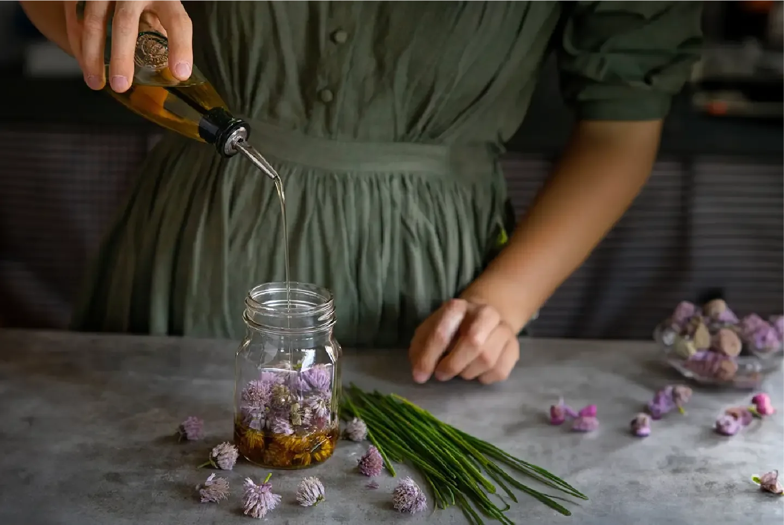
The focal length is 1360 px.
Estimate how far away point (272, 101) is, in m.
1.18
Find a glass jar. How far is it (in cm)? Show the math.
Position in the image: (287, 377)
Opposite edges: (285, 468), (291, 283)
Apparent size = √((291 - 285)² + (468 - 283)²) = 185 px
True size ≈ 13.5 cm
Depth = focal length × true size / apparent size = 1360 × 13.5 / 185 = 99.2 cm
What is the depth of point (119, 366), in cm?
111.1
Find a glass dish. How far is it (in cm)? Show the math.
Position in the image: (716, 364)
Opposite edges: (656, 342), (775, 371)
Apparent size = √((775 - 656)² + (371 - 342)²) = 122 px
True size ≈ 10.1 cm
Depth = focal length × true size / apparent size = 1360 × 10.1 / 122 = 112.6 cm
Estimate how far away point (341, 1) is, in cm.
114.6
